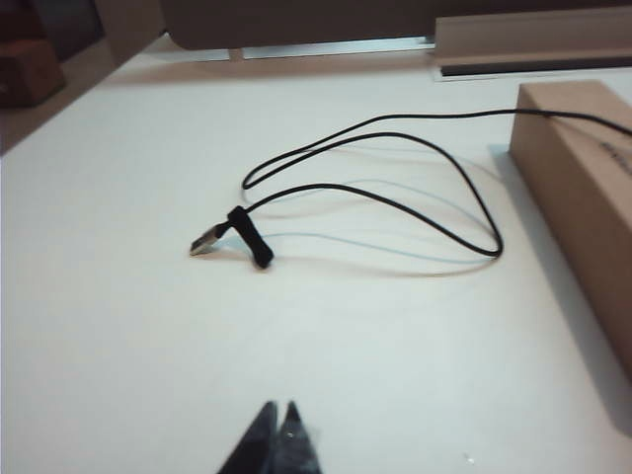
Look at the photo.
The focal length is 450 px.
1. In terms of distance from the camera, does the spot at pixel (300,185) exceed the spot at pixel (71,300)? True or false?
true
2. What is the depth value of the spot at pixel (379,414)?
226 mm
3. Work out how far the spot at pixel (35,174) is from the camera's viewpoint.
477 mm
